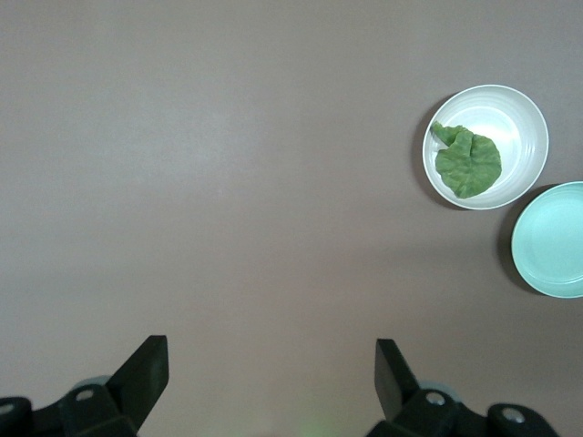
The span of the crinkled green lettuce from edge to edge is 10.2 centimeters.
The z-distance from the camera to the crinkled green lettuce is 57.7 centimeters.
